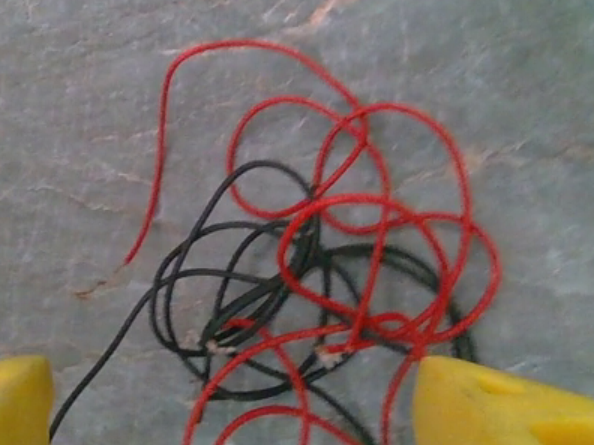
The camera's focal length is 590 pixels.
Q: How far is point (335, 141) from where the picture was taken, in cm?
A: about 29.0 centimetres
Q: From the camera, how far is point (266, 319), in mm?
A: about 260 millimetres
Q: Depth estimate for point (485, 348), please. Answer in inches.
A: about 9.8 inches
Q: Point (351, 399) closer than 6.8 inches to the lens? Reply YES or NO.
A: NO
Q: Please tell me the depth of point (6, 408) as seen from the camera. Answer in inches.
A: about 3.0 inches
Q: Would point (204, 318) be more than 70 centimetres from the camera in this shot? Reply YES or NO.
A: NO
